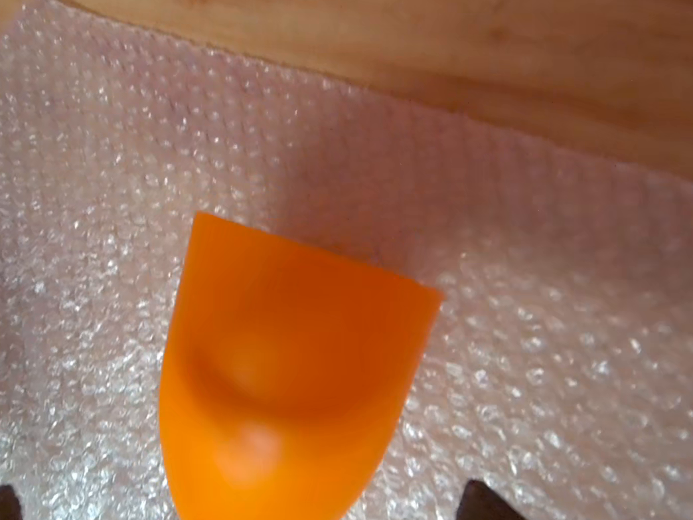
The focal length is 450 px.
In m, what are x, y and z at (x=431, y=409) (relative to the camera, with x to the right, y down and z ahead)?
(0.031, 0.054, 0.186)

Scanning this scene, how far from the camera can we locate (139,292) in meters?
0.203

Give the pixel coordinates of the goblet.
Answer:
(280, 403)

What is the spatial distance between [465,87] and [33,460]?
0.266 meters

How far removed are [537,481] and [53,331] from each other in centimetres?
22.3

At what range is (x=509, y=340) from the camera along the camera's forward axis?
0.185 meters

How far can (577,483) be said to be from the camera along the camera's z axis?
179 mm

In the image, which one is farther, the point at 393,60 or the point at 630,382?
the point at 393,60

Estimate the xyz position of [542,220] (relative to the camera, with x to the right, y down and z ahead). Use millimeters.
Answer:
(70, -14, 187)

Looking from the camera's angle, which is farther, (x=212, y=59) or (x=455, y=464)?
(x=212, y=59)

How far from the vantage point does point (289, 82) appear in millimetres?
205

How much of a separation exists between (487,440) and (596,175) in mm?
99

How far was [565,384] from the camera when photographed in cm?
18.2

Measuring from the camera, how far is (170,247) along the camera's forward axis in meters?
0.203

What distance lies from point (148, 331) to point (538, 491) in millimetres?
168

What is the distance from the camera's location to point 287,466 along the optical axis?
0.122 metres

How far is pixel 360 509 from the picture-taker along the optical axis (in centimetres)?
18.6
